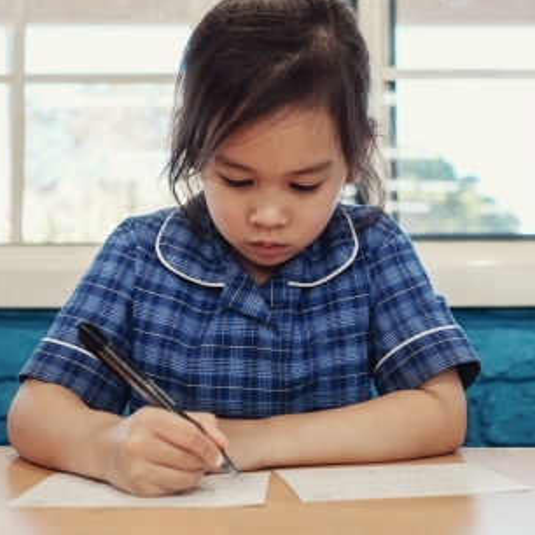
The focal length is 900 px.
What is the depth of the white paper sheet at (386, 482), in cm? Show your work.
Opposite edges: (288, 485), (507, 478)
Physical size ≈ 17.1 cm
Size in pixels = √((507 − 288)² + (485 − 478)²) = 219 px
Distance from the camera = focal length × physical size / size in pixels = 900 × 17.1 / 219 = 70.3 cm
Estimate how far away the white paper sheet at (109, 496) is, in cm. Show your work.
Opposite edges: (24, 491), (267, 488)
Physical size ≈ 17.6 cm
Size in pixels = √((267 − 24)² + (491 − 488)²) = 243 px
Distance from the camera = focal length × physical size / size in pixels = 900 × 17.6 / 243 = 65.2 cm
